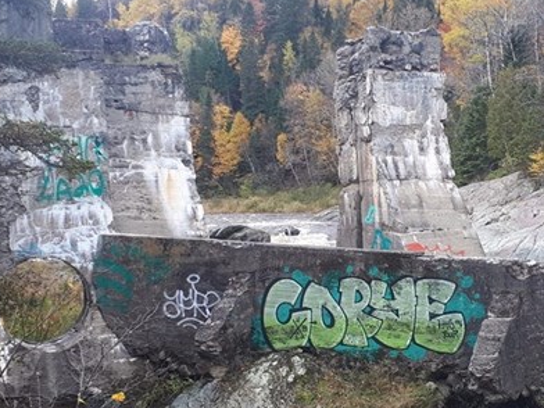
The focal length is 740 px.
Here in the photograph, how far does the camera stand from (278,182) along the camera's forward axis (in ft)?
142

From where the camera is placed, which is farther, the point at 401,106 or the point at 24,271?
the point at 24,271

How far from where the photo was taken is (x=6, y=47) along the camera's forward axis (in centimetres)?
955

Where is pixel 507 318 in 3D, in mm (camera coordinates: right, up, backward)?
(2374, -1153, -7143)

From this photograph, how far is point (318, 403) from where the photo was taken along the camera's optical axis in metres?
7.55

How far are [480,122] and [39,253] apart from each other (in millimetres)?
24289

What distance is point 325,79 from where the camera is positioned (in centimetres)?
4474

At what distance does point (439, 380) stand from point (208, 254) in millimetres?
2869

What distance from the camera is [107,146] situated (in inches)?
407

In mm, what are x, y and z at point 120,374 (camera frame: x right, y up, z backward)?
(-1674, -1922, -8557)

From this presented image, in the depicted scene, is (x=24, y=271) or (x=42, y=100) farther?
(x=24, y=271)

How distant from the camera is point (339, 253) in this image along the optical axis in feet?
25.8

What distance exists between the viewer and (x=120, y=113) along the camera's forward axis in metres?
10.4

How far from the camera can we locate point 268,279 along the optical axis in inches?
319

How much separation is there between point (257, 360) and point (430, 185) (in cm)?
357

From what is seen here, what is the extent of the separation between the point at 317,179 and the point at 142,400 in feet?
112

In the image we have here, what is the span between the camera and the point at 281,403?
25.0ft

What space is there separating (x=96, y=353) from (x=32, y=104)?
3.49 metres

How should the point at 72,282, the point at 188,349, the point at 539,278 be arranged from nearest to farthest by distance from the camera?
the point at 539,278 → the point at 188,349 → the point at 72,282

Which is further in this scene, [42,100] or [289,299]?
[42,100]

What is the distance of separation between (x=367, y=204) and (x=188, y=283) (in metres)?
3.01

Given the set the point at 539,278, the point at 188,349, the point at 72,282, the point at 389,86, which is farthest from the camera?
the point at 72,282

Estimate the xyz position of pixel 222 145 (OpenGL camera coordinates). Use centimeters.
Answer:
(-271, 338, -4485)
